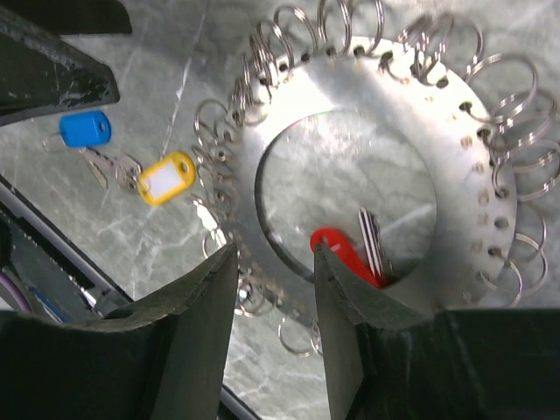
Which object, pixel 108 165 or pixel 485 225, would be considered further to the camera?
pixel 108 165

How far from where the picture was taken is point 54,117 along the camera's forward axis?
0.796ft

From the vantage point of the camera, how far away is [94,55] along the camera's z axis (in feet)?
0.67

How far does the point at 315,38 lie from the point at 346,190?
0.215ft

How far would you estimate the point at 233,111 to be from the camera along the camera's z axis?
0.561 feet

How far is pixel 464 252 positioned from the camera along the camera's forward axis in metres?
0.14

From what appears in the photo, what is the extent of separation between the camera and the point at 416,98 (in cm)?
13.2

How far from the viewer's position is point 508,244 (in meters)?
0.13

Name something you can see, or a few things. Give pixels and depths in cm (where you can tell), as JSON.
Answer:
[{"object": "yellow-tagged key", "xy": [166, 179], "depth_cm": 20.5}, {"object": "red key", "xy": [343, 256]}, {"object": "blue key", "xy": [86, 129], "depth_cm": 22.3}]

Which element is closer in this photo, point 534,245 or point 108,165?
point 534,245

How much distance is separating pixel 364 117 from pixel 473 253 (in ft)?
0.23

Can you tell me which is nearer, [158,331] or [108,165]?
[158,331]

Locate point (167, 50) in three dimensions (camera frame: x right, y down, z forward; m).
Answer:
(-0.062, -0.083, 0.178)

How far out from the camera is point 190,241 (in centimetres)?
21.6

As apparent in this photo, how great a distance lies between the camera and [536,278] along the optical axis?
0.433 feet

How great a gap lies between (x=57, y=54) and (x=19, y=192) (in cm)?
26.0

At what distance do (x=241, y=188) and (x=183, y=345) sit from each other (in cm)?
11.6

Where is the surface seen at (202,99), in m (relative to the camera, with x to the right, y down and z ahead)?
(-0.044, -0.057, 0.178)
